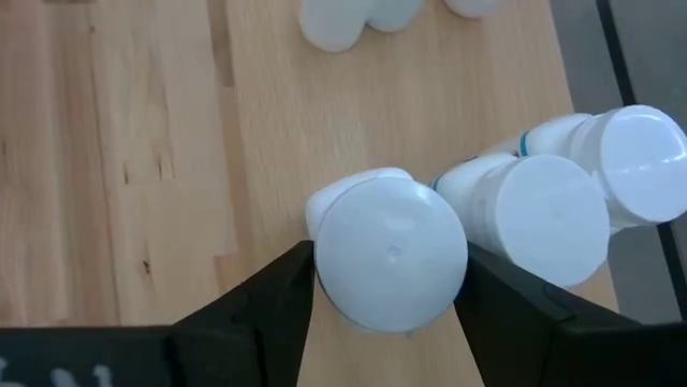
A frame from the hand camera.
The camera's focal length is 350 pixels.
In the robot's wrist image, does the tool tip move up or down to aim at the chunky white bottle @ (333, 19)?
That's a move up.
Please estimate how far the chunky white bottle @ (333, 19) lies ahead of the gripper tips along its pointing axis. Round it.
Around 9 centimetres to go.
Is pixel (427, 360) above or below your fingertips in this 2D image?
Pixel (427, 360) appears below the fingertips in the 2D image.
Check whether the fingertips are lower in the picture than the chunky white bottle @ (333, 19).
Yes.
